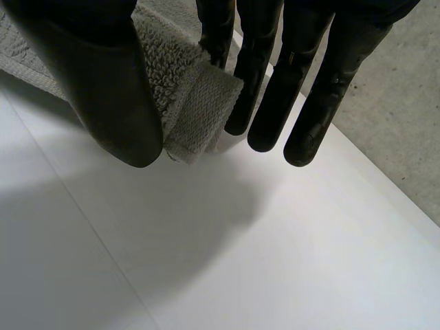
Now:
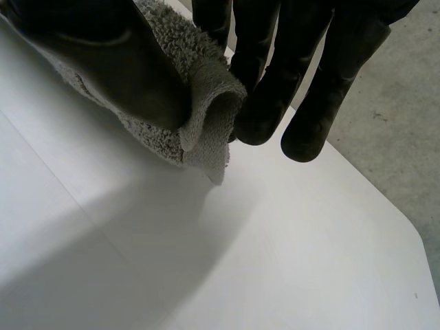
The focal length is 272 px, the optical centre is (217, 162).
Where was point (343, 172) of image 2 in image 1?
[417, 218]
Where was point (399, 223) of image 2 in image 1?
out of view
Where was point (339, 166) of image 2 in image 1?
[410, 210]
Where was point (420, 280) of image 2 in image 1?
out of view
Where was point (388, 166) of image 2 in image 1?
out of view
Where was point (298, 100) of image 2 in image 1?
[354, 129]
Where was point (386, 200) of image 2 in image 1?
out of view
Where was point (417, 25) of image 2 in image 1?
out of view
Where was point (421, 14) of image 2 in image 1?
out of view
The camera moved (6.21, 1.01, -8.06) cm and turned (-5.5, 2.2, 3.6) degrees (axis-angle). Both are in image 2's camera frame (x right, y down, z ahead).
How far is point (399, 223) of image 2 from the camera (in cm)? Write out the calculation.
Same point in image 1: out of view, so can't triangulate
Depth ≈ 52.2 cm
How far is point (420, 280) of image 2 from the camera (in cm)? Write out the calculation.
Same point in image 1: out of view, so can't triangulate
Depth ≈ 41.2 cm
